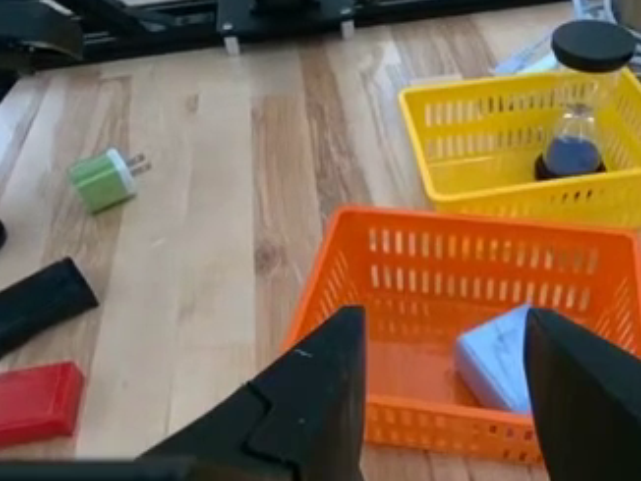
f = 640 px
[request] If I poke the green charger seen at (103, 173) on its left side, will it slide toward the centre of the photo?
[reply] Yes
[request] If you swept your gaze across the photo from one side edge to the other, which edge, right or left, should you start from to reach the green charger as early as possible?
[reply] Left
